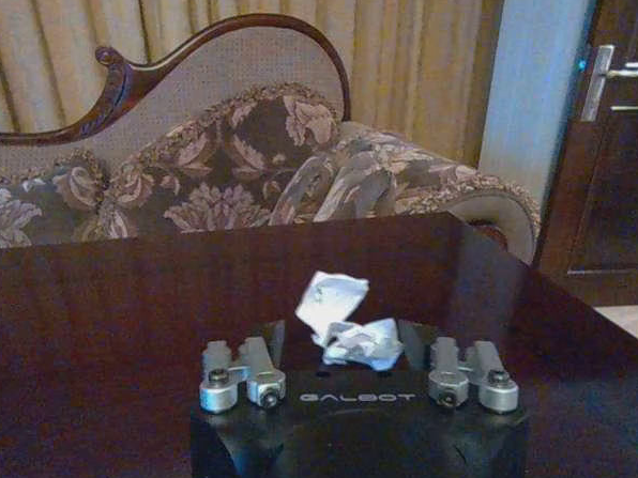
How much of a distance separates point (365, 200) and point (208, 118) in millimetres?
668

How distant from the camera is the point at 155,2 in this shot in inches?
67.92

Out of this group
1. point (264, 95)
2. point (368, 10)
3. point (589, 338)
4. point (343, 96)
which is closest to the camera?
point (589, 338)

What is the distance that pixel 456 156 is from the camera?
2379 millimetres

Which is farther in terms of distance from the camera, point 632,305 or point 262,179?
point 632,305

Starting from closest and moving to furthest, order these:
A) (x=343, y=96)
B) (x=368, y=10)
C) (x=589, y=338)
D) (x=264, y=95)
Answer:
(x=589, y=338) → (x=264, y=95) → (x=343, y=96) → (x=368, y=10)

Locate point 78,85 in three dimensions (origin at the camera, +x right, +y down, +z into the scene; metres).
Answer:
(-1.026, -0.660, 1.784)

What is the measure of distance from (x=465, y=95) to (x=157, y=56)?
1.567 meters

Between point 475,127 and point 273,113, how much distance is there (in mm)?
1521

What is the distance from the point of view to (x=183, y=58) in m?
1.392

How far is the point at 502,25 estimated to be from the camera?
1.770 m

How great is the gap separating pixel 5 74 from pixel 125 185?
100.2cm

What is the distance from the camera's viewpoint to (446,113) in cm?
228.7

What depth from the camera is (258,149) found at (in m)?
1.260

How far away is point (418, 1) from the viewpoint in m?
2.000

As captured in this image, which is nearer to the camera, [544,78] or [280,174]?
[280,174]

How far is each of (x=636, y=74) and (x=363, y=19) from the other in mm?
1161

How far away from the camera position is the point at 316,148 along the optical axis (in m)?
1.288

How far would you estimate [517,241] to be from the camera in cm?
90.1

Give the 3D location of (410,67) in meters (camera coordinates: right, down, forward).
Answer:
(0.468, -0.875, 2.120)

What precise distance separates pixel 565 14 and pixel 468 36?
30.31 inches

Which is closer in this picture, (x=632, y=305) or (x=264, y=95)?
(x=264, y=95)

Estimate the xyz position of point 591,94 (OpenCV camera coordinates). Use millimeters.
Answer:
(914, -486, 1381)
